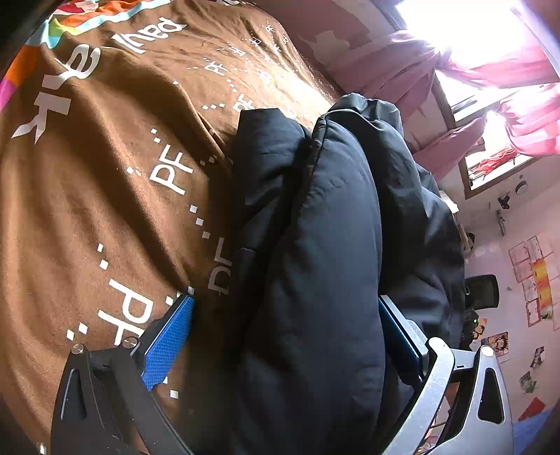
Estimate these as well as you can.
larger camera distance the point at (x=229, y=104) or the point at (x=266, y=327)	point at (x=229, y=104)
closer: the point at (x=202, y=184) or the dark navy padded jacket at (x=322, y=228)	dark navy padded jacket at (x=322, y=228)
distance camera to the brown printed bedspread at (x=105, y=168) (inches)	3.4
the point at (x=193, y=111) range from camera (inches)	5.0
